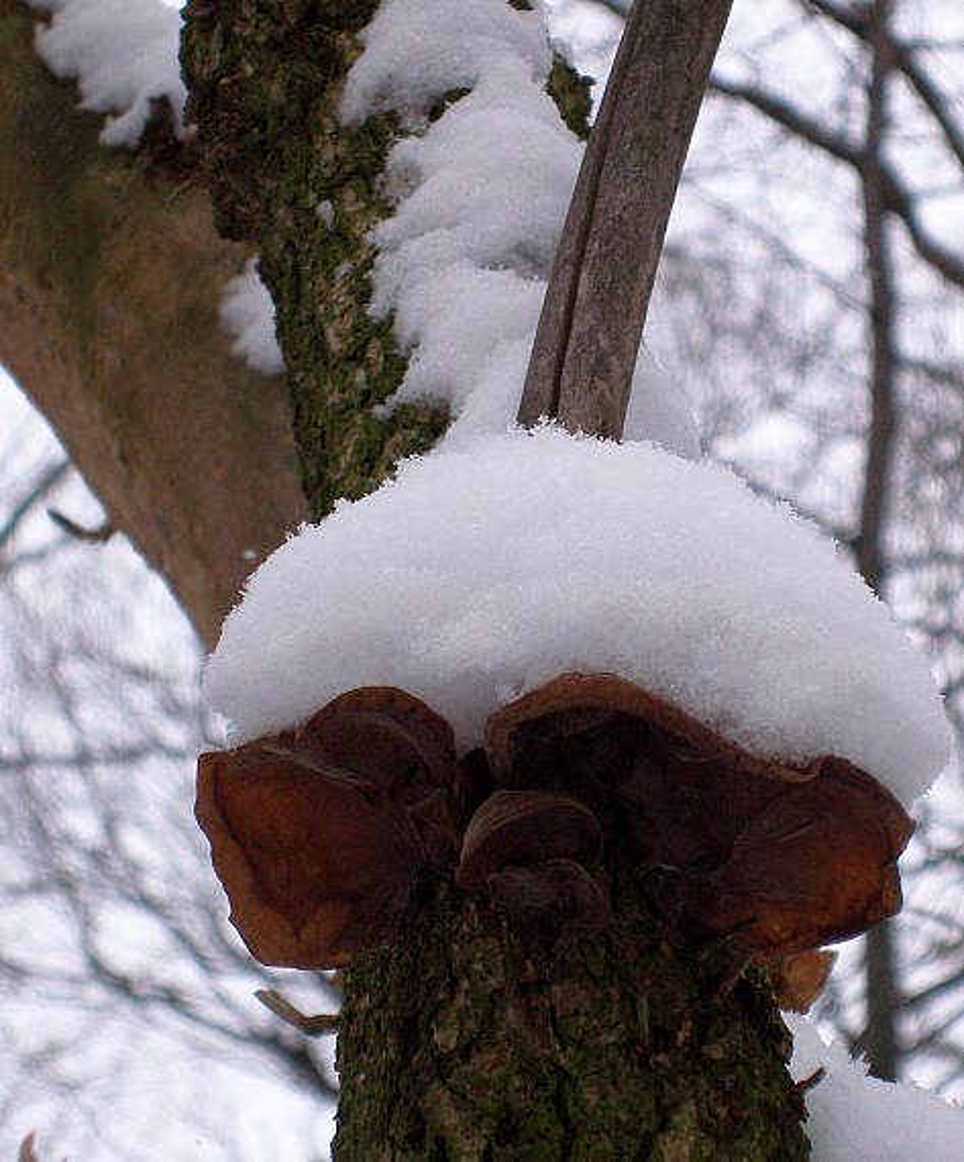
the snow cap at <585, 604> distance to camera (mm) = 326
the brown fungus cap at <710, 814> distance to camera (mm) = 339
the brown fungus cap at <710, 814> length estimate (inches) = 2.9
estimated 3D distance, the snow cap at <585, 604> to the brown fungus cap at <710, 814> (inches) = 1.7
